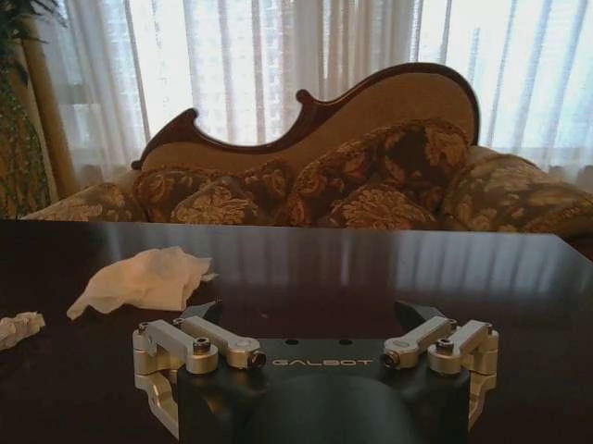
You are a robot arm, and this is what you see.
Q1. Quick one: depth of the scrap at [19, 326]? Measure in metres.
A1. It's roughly 0.34 m from the lens.

Q2. What's the range from the camera to point [165, 95]? Measure in metres.
A2. Looks like 2.33 m.

Q3. How far back from the lens is the tissue wad at [145, 278]? Measure in metres.
A3. Roughly 0.41 m.

Q4. Is point [213, 26] nearer to the point the photo was taken from than point [373, 276]?
A4. no

Q5. Taking depth into account, what's the distance between the scrap at [19, 326] and the tissue wad at [145, 278]? Measure in metres.
A5. roughly 0.12 m

Q6. Which of point [203, 16] or point [376, 74] is the shorter distance from the camera?
A6. The closer one is point [376, 74].

